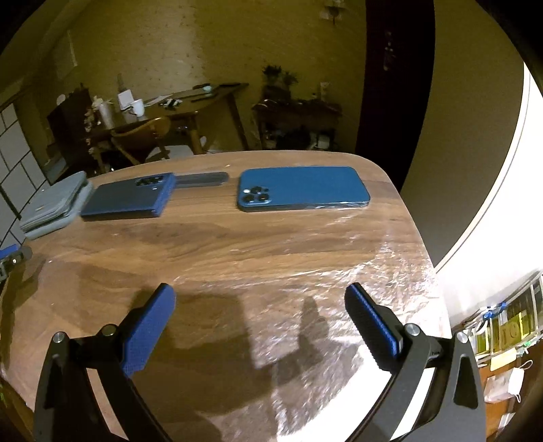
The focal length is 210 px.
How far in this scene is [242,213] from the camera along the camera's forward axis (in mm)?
207

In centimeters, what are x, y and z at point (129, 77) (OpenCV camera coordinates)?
(-127.8, -147.2, 131.8)

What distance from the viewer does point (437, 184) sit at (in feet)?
1.235

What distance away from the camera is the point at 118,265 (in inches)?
6.89

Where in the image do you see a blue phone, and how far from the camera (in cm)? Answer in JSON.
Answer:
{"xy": [302, 189], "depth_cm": 21.5}

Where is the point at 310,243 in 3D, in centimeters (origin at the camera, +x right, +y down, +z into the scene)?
(4.2, 1.2, 17.7)

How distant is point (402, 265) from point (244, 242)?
0.468 ft

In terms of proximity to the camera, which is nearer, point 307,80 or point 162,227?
point 162,227

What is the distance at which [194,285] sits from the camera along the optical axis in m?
0.158

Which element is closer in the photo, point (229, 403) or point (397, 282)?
point (229, 403)

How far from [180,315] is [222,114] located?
173.6cm

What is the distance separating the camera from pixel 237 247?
0.180 meters

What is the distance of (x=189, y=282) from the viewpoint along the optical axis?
0.527ft

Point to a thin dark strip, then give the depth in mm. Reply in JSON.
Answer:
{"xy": [202, 179], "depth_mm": 251}

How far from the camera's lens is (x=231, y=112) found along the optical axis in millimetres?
1492

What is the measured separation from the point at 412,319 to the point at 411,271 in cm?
4.4

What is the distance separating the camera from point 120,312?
0.142 meters

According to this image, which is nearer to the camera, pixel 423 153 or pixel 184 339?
pixel 184 339

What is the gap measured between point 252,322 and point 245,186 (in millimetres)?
143
